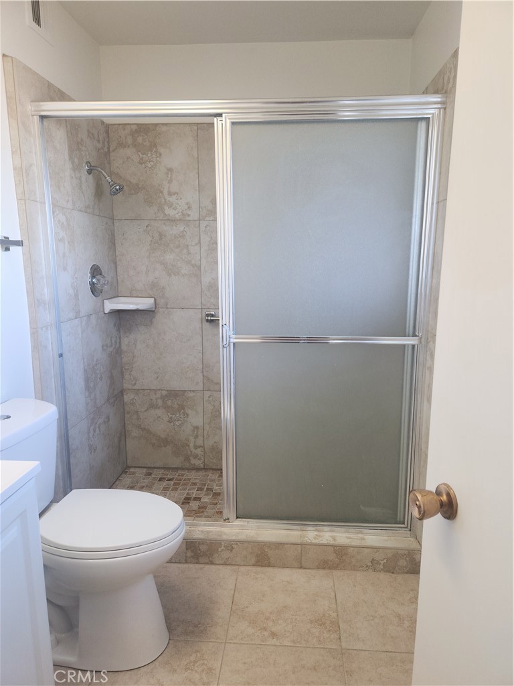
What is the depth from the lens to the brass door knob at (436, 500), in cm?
78.7
